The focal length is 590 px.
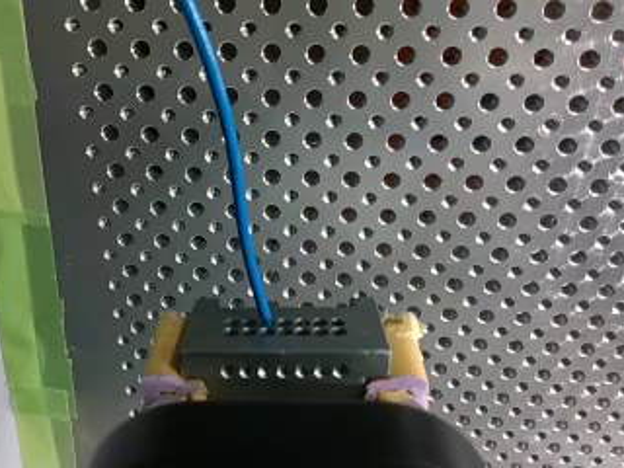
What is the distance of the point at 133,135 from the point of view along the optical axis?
0.296 m

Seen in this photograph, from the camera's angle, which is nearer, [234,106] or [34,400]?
[234,106]

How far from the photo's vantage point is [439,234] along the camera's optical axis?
32.7 centimetres

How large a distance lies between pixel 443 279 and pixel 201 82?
0.554 feet

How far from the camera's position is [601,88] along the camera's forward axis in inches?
11.20

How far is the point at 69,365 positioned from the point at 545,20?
0.329 m

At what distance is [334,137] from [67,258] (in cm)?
16.7

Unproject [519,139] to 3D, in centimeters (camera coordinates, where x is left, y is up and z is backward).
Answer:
(-10.5, 4.8, -30.6)

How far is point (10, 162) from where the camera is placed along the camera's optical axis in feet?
0.993

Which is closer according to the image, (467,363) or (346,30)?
(346,30)

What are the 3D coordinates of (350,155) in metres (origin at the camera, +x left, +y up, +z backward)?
(-0.019, 0.040, -0.301)

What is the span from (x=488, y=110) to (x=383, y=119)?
50 millimetres

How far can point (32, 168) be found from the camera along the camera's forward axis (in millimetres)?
304

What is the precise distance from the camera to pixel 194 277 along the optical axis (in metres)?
0.335

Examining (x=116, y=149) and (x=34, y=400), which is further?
(x=34, y=400)

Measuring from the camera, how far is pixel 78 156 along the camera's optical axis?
30.1 cm

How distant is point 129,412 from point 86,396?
3.0cm

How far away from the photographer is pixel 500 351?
358mm

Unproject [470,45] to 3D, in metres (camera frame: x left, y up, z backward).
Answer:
(-0.072, 0.085, -0.275)

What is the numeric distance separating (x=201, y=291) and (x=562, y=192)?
0.661ft

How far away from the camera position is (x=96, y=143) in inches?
11.71
